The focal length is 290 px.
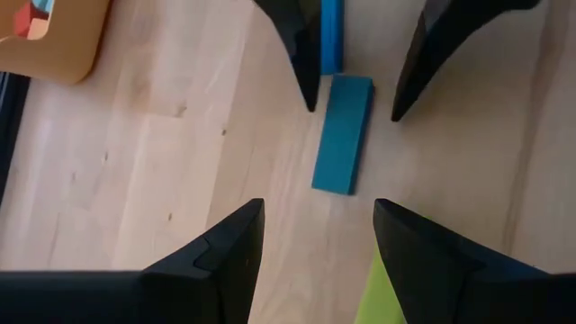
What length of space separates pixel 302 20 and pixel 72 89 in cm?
30.7

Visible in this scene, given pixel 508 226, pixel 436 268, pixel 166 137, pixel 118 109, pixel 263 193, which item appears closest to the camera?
pixel 436 268

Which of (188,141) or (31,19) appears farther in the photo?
(31,19)

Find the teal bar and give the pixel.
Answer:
[342,135]

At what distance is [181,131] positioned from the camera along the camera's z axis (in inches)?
9.71

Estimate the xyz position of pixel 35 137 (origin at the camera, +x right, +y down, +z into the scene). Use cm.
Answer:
(-29.3, -3.2, 33.1)

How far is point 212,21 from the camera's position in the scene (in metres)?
0.246

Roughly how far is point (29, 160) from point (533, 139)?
0.464 m

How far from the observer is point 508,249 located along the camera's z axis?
15.1 centimetres

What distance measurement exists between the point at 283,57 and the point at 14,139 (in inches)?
13.98

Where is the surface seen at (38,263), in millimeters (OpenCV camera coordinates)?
(-267, 104, 305)

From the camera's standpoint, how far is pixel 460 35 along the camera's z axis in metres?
0.119

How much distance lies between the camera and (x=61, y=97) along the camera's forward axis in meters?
0.320

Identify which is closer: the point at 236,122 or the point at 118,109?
the point at 236,122

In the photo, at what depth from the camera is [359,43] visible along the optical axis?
19.4 centimetres

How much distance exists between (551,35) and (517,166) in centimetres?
7.2

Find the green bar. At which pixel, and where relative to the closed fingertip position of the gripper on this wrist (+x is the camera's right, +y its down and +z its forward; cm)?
(382,292), offset (4.1, 5.2, 5.1)

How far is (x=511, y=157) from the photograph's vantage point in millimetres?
155

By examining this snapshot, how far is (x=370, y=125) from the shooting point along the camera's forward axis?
0.186 meters
